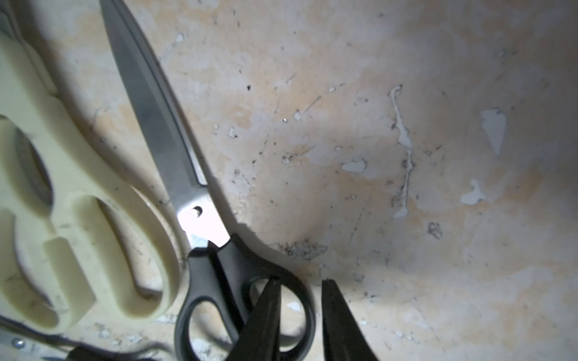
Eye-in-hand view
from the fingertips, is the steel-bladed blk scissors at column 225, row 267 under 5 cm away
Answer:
yes
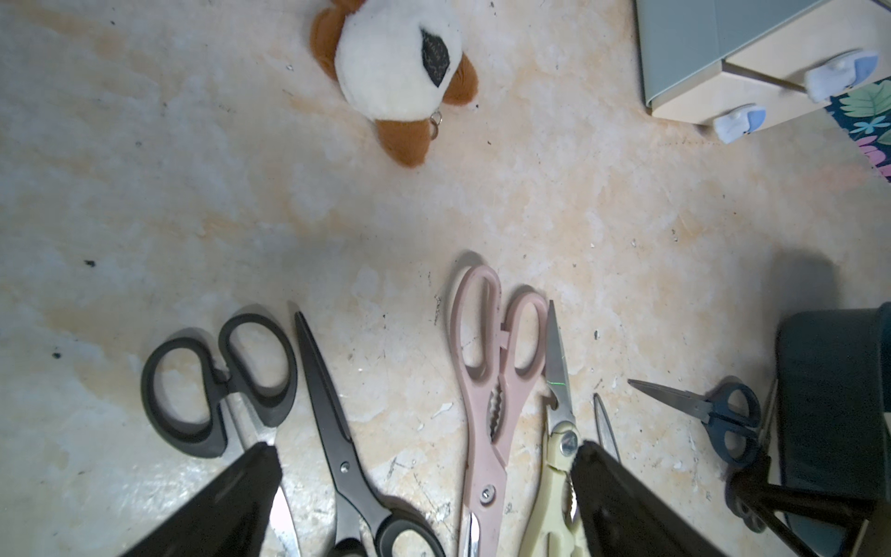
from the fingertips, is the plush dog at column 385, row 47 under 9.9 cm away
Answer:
no
